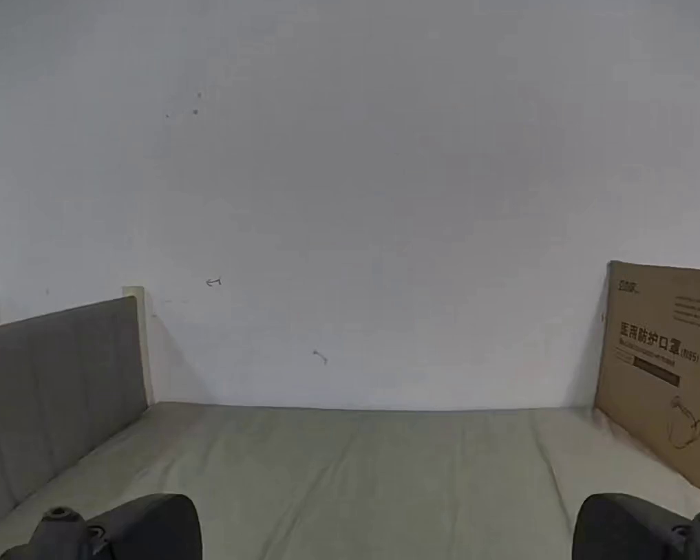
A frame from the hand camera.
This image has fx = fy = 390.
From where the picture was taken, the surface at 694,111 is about 980 mm away.
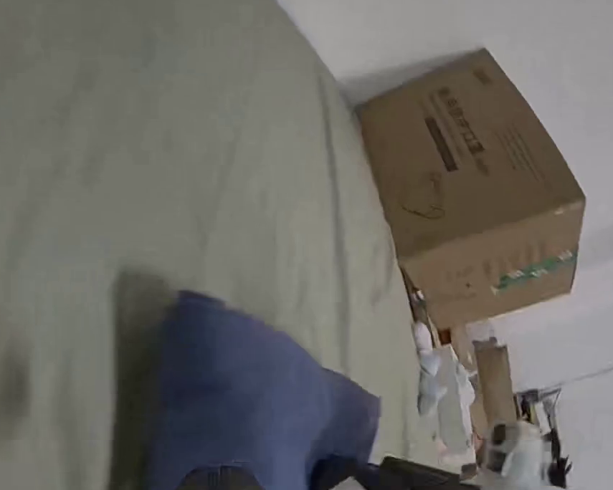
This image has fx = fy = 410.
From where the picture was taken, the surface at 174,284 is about 222 mm away.
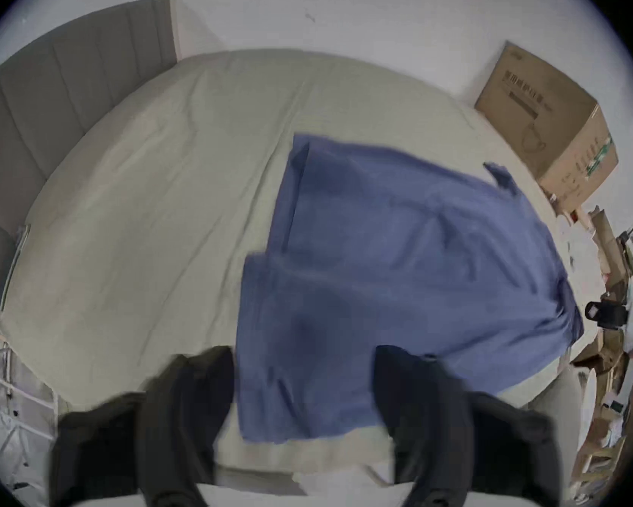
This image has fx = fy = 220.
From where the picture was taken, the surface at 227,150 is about 247 mm away.
